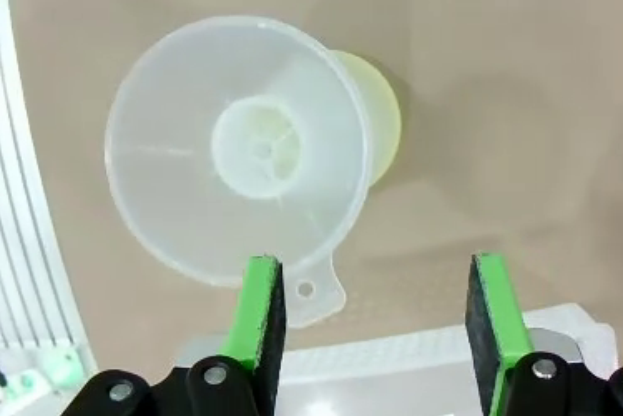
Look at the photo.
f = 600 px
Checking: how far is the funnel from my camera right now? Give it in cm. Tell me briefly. I'd say 27.0 cm.
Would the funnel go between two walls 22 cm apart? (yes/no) yes
